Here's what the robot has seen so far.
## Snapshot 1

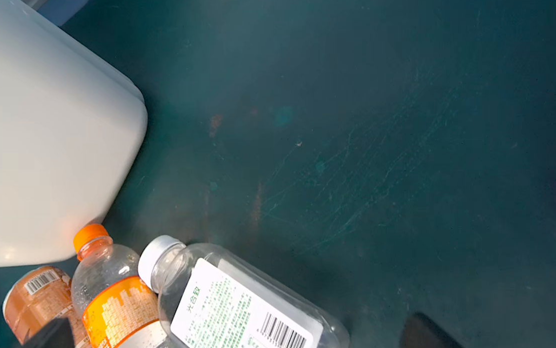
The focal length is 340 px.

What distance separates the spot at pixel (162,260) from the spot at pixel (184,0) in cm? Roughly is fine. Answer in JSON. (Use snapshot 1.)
{"answer_cm": 28}

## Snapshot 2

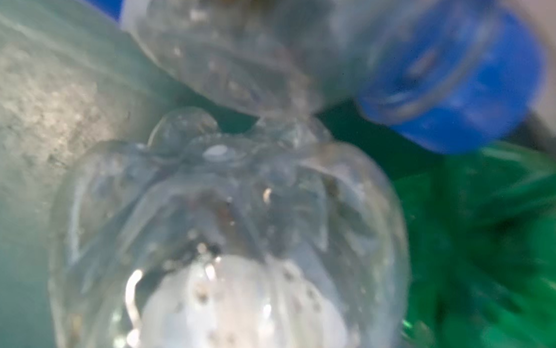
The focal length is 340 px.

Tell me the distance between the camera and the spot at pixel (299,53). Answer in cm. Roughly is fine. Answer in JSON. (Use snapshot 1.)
{"answer_cm": 30}

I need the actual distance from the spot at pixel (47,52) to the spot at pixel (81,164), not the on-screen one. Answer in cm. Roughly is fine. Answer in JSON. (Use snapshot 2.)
{"answer_cm": 3}

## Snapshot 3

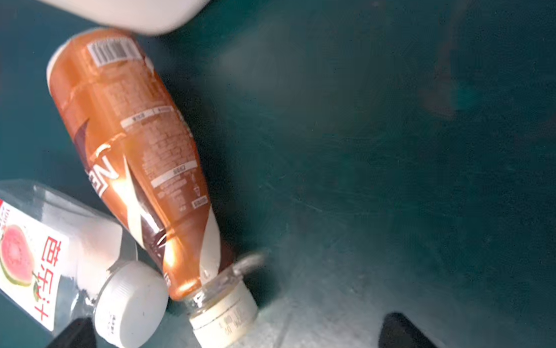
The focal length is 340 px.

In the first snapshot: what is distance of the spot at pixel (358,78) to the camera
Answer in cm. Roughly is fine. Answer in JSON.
{"answer_cm": 27}

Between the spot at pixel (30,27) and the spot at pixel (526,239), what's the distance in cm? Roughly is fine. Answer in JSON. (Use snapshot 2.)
{"answer_cm": 13}

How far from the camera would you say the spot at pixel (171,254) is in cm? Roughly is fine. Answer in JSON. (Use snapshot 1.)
{"answer_cm": 26}

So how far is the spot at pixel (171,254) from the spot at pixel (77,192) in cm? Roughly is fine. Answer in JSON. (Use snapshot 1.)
{"answer_cm": 11}

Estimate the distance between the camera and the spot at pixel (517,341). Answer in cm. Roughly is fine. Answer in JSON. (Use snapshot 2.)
{"answer_cm": 9}

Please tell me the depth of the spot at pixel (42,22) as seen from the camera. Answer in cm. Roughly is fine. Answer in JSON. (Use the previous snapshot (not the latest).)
{"answer_cm": 8}

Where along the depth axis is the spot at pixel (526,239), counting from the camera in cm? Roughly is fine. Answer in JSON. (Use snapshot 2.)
{"answer_cm": 9}

